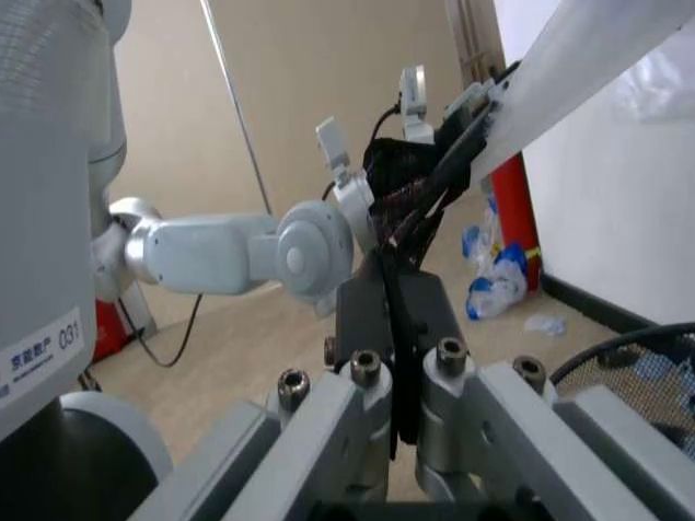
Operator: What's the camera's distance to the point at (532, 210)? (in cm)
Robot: 100cm.
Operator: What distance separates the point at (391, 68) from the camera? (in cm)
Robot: 214cm.
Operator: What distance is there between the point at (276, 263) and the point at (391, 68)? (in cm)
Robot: 195cm.
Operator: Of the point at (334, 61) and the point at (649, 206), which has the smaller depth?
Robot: The point at (649, 206).
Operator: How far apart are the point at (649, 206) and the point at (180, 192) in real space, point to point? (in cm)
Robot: 245cm.
